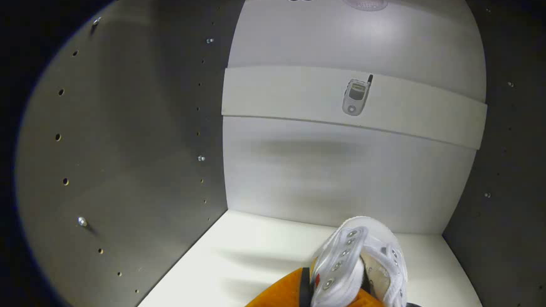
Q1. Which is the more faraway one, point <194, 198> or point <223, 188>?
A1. Point <223, 188>

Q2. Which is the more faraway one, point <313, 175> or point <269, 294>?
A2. Point <313, 175>

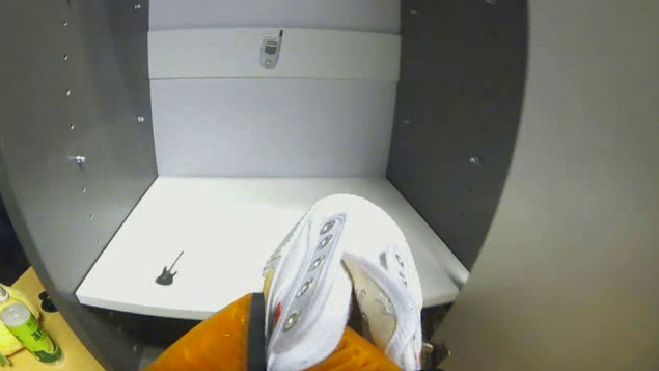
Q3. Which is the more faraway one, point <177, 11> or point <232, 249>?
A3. Point <177, 11>

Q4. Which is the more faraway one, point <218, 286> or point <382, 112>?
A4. Point <382, 112>

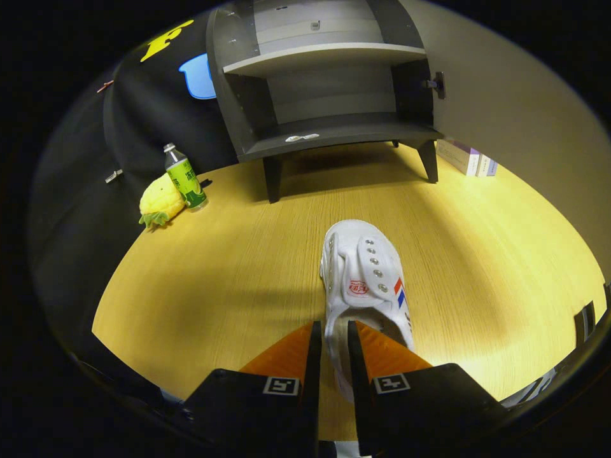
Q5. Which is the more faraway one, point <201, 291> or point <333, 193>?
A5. Point <333, 193>

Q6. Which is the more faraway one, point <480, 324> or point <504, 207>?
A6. Point <504, 207>

